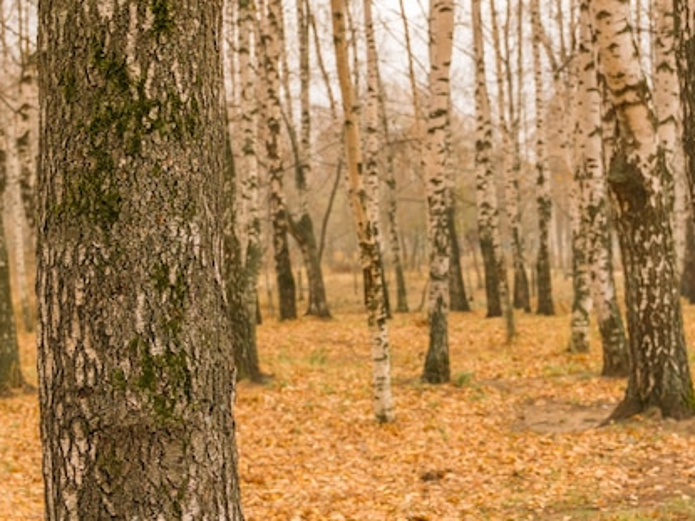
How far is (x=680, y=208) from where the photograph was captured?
906 inches

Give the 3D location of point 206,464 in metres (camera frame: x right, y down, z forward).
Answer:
(-0.42, 0.61, 2.63)

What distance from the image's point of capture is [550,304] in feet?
76.8

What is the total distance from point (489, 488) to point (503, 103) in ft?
56.4

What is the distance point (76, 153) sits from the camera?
2.55 metres

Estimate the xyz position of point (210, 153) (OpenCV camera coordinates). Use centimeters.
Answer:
(-42, -33, 270)

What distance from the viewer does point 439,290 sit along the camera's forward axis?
42.2 ft

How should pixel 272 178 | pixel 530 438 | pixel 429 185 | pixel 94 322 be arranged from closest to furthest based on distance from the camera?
pixel 94 322 → pixel 530 438 → pixel 429 185 → pixel 272 178

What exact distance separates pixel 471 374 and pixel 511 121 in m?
12.3

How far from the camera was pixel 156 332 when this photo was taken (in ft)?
8.33

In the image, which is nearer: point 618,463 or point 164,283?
point 164,283

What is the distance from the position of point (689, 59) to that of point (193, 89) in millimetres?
3926

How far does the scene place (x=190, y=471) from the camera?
2586mm

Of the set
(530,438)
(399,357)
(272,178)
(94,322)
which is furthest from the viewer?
(272,178)

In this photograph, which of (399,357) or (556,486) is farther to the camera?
(399,357)

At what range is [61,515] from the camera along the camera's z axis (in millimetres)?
2579

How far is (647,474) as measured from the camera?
26.7 ft

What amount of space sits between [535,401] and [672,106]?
14.1 ft

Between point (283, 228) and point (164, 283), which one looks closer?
point (164, 283)

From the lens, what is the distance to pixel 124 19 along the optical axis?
2554mm

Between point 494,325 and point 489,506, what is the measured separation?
1369 centimetres

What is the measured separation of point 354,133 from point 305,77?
14438 millimetres

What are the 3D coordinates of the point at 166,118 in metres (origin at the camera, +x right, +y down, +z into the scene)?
(-0.54, -0.42, 2.58)
